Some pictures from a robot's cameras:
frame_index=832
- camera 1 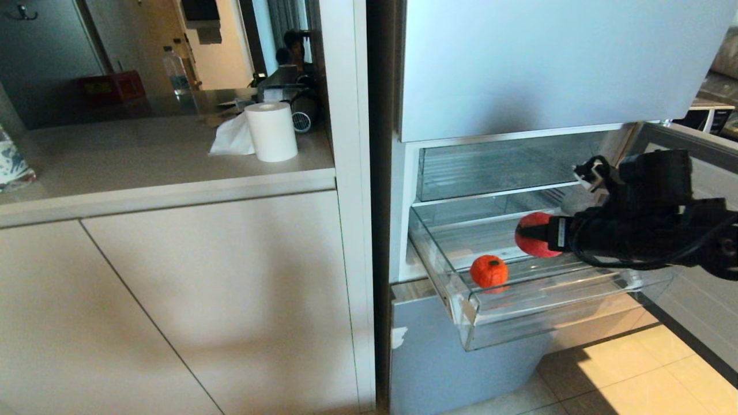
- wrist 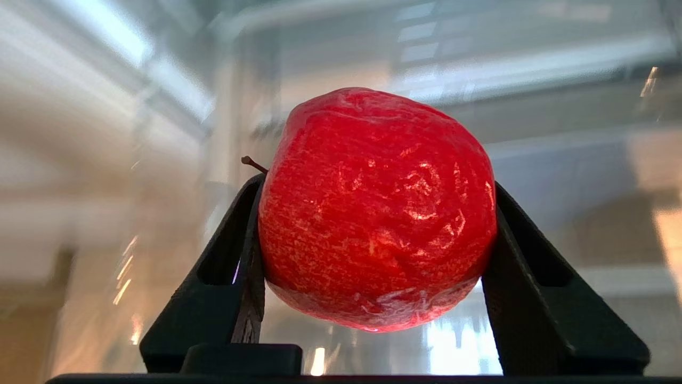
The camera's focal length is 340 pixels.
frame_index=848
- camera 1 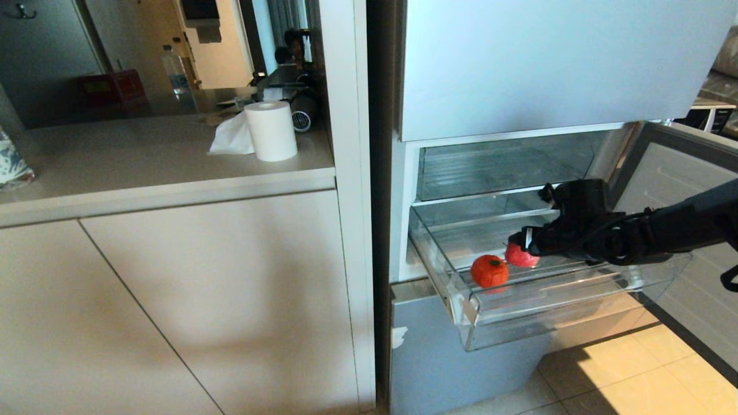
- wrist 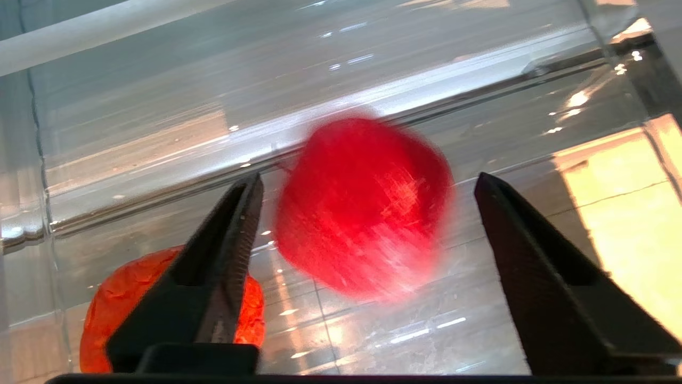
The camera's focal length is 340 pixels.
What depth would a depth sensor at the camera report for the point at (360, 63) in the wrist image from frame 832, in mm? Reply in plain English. In camera coordinates, the point at (360, 63) in the wrist image from frame 832 has a depth of 368 millimetres.
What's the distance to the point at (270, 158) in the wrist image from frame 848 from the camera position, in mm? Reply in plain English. The point at (270, 158) in the wrist image from frame 848 lies at roughly 273 millimetres from the camera.
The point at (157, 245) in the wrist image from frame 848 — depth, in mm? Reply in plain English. The distance between the lens and the point at (157, 245) in the wrist image from frame 848 is 277 millimetres.
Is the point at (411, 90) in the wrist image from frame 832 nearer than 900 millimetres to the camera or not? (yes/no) yes
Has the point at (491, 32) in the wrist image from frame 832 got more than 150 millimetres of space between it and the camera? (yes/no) yes
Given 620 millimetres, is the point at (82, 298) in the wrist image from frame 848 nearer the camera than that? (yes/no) yes
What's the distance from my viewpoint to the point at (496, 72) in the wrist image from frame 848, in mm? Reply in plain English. From where the picture was taken, the point at (496, 72) in the wrist image from frame 848 is about 263 millimetres away.
